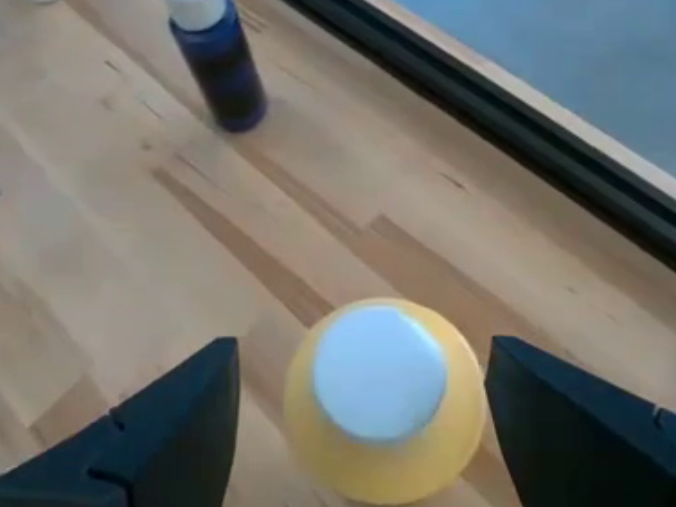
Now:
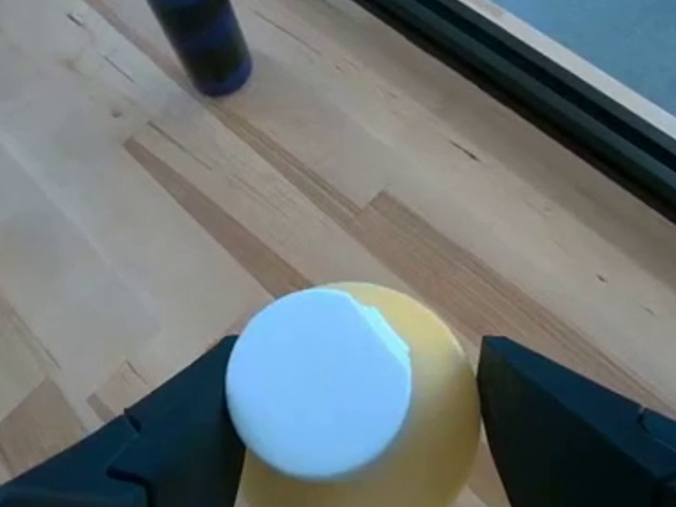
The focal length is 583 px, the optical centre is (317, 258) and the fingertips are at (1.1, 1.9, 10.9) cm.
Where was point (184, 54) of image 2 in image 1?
[210, 97]
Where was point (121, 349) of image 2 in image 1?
[149, 349]
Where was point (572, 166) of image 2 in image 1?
[549, 196]
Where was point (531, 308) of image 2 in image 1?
[508, 314]
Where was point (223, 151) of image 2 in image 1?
[241, 180]
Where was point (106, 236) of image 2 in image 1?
[137, 252]
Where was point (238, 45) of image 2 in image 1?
[257, 90]
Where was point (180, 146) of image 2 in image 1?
[203, 175]
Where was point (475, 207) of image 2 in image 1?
[462, 229]
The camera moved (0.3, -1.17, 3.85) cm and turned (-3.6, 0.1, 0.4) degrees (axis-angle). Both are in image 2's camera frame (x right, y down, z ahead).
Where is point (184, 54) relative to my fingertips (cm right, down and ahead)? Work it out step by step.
Match in image 1: (210, 97)
Lens distortion: small
Without the rotation = (210, 97) rotated by (3.6, -0.1, -0.4) degrees = (206, 58)
Disparity in x = 206 - 184 = 22 px
Pixels from centre = 206 - 317 = -111 px
Depth = (focal length * move right - pixels from centre * move ahead) / disparity = (583 * 0.3 - (-111) * 3.85) / 22 = (174.9 - (-427.35)) / 22 = 602.25 / 22 = 27.4 cm
Right of the camera = (x - centre x) * depth / focal length = (184 - 317) * 27.4 / 583 = -6.3 cm
Down from the camera = (y - centre y) * depth / focal length = (54 - 258) * 27.4 / 583 = -9.6 cm
From the fingertips = (right, down, depth) - fingertips = (-6.3, -9.6, 27.4) - (1.1, 1.9, 10.9) = (-7.4, -11.5, 16.5) cm
If I closed now, would that point be between the fingertips? no
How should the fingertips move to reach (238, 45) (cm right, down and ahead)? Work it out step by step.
Match in image 1: (257, 90)
Lens distortion: small
Without the rotation = (257, 90) rotated by (3.6, -0.1, -0.4) degrees = (253, 50)
Disparity in x = 253 - 238 = 15 px
Pixels from centre = 253 - 317 = -64 px
Depth = (focal length * move right - pixels from centre * move ahead) / disparity = (583 * 0.3 - (-64) * 3.85) / 15 = (174.9 - (-246.4)) / 15 = 421.3 / 15 = 28.1 cm
Right of the camera = (x - centre x) * depth / focal length = (238 - 317) * 28.1 / 583 = -3.8 cm
Down from the camera = (y - centre y) * depth / focal length = (45 - 258) * 28.1 / 583 = -10.3 cm
From the fingertips = (right, down, depth) - fingertips = (-3.8, -10.3, 28.1) - (1.1, 1.9, 10.9) = (-4.9, -12.2, 17.2) cm
If I closed now, would that point be between the fingertips? no
